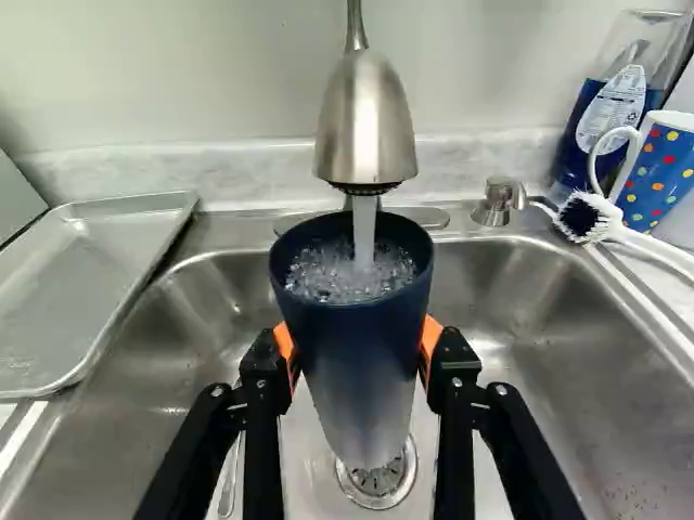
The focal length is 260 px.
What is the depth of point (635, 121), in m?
0.314
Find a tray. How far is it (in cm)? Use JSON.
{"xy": [92, 282], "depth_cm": 30.1}
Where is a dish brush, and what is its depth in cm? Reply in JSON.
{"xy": [586, 220], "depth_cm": 32.2}
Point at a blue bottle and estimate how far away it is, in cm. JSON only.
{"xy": [613, 114], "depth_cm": 32.3}
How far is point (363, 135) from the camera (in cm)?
11.3
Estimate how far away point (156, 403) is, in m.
0.292
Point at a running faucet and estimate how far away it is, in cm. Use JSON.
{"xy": [368, 120], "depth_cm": 11.5}
